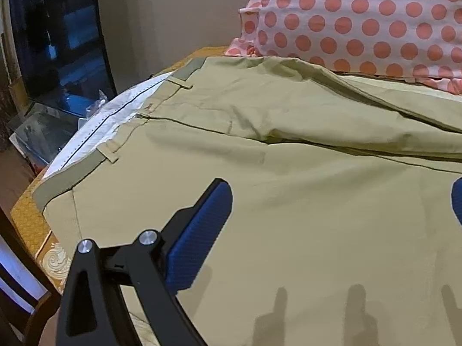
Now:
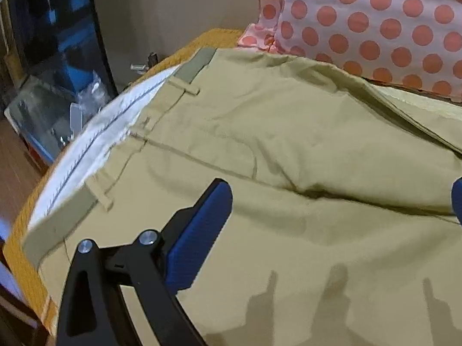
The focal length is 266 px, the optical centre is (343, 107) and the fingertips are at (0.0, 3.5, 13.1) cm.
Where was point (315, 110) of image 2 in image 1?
[283, 91]
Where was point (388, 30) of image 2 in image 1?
[341, 27]
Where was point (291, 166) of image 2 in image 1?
[256, 121]
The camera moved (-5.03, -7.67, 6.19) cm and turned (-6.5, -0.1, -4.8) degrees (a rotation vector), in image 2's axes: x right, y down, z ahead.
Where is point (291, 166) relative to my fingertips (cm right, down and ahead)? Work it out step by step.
In image 1: (256, 121)
Lens distortion: small
Corrected for the turn = (256, 121) rotated by (6.5, 0.1, 4.8) degrees = (257, 83)
Shift in y = 83 - 166 = -83 px
Pixels from centre = 83 - 107 = -24 px
Depth = (focal length * move down - pixels from centre * move ahead) / shift = (266 * (-7.67) - (-24) * 6.19) / (-83) = (-2040.22 - (-148.56)) / (-83) = -1891.66 / (-83) = 22.8 cm
Right of the camera ~ -4.6 cm
Down from the camera ~ 5.2 cm
From the fingertips = (right, down, depth) - fingertips = (-4.6, 5.2, 22.8) - (0.0, 3.5, 13.1) = (-4.6, 1.7, 9.7) cm
Between the fingers? no
